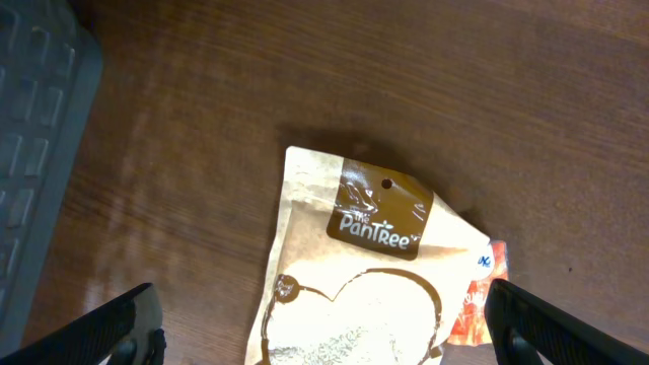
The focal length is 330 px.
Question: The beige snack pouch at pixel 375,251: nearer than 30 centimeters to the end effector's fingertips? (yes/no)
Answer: Yes

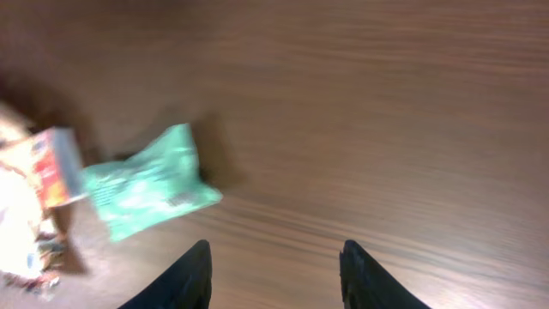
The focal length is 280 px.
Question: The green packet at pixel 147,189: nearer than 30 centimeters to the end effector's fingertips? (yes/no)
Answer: Yes

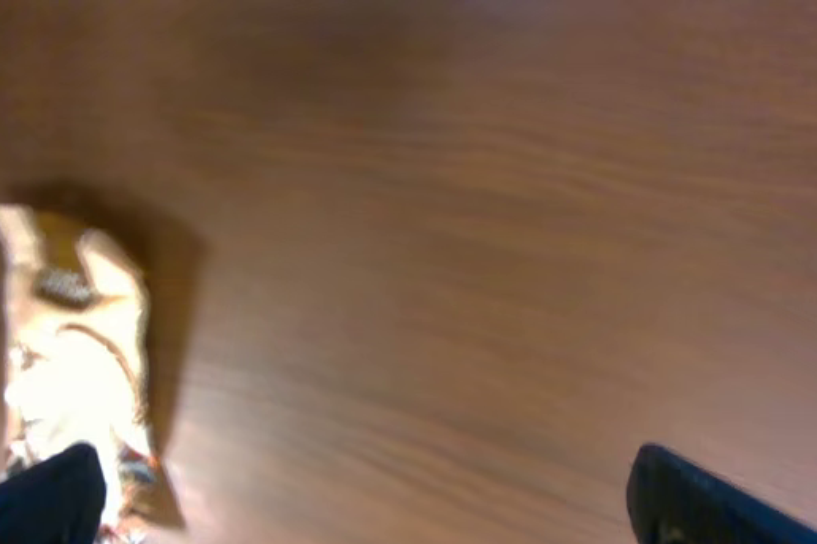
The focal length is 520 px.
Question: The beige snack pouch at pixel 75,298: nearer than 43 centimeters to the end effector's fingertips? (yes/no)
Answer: Yes

